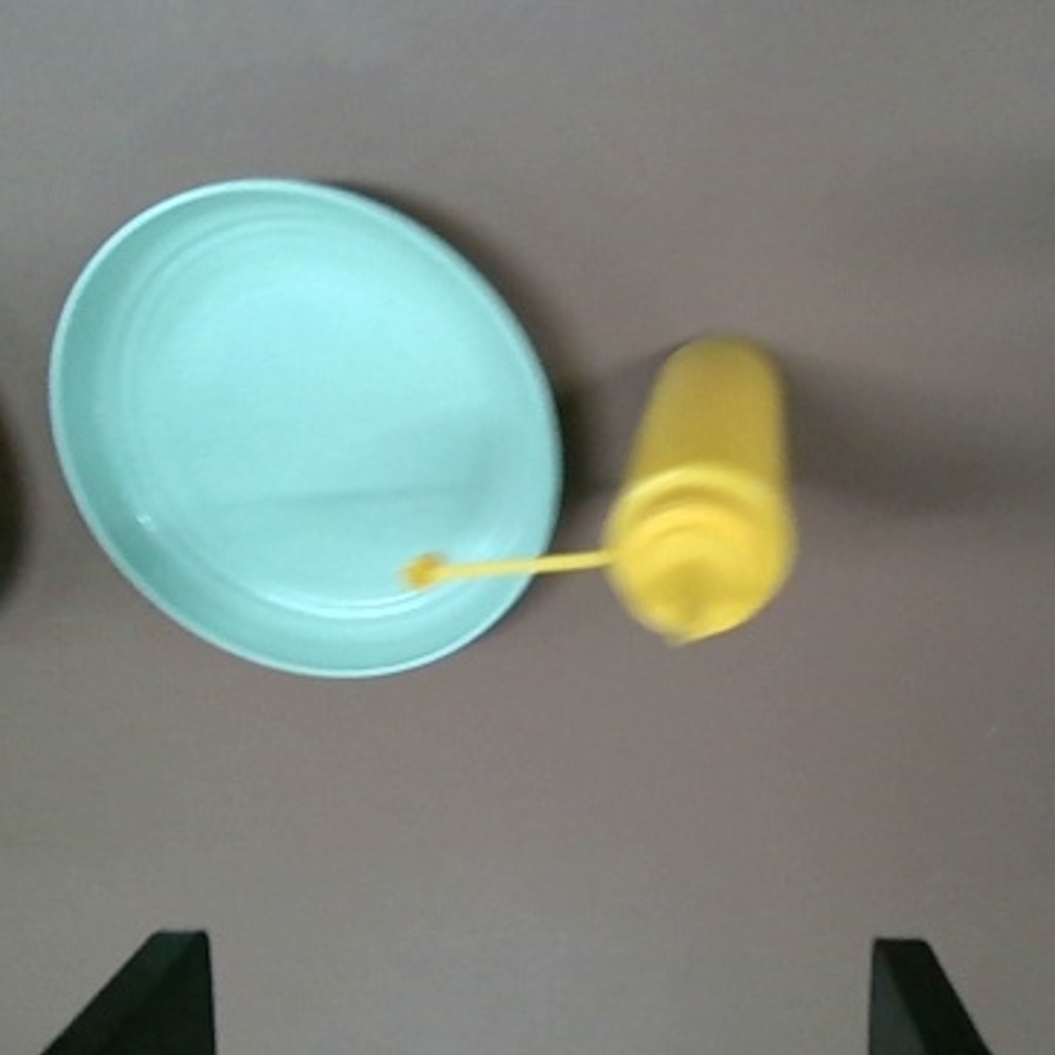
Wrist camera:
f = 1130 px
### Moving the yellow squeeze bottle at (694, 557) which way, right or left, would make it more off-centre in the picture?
Right.

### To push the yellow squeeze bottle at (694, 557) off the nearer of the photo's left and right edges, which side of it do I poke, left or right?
Left.

